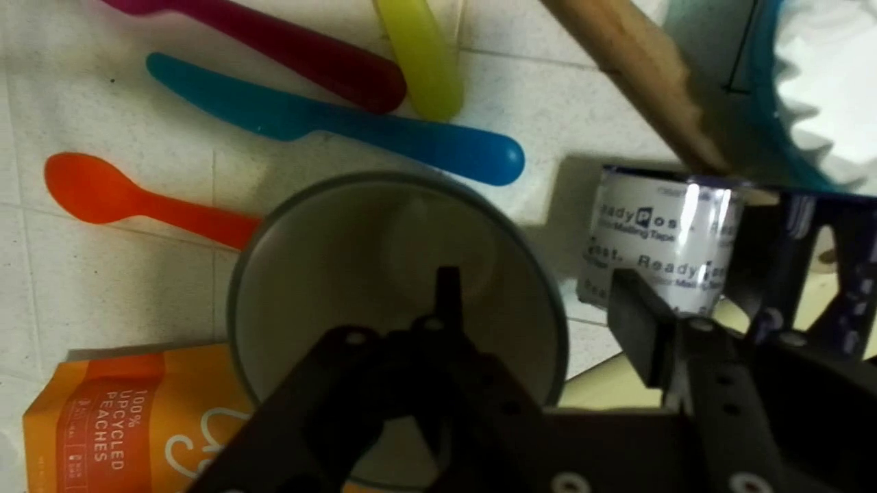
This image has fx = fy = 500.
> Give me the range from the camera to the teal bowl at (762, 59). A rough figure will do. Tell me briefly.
17 cm from the camera.
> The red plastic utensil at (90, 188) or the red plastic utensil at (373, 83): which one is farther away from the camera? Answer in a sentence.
The red plastic utensil at (90, 188) is farther.
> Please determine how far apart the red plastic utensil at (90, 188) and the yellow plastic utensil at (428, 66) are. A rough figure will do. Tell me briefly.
Approximately 18 cm.
